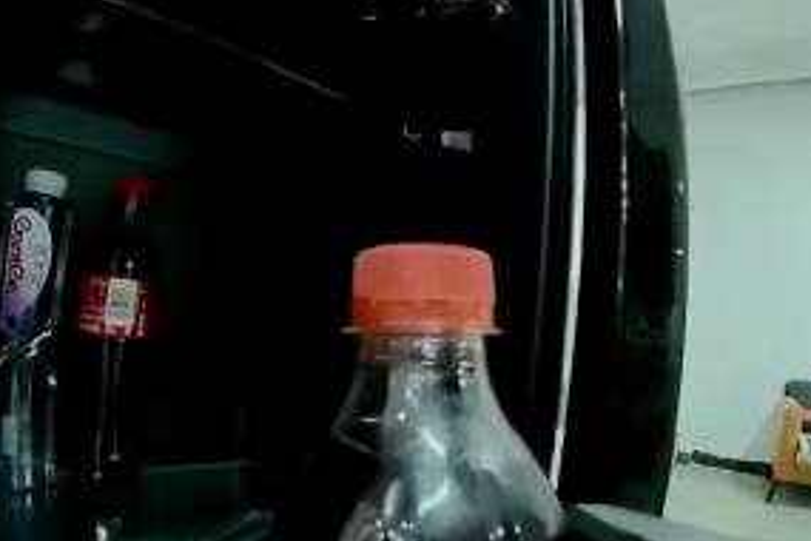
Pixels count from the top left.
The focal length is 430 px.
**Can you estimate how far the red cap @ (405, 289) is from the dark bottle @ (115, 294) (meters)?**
Around 0.304 m

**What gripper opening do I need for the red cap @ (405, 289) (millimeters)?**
Around 16 mm

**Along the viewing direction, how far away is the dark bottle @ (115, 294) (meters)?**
Around 0.283 m

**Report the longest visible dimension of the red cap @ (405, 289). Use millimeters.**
Around 27 mm

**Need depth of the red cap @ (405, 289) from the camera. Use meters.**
Around 0.076 m

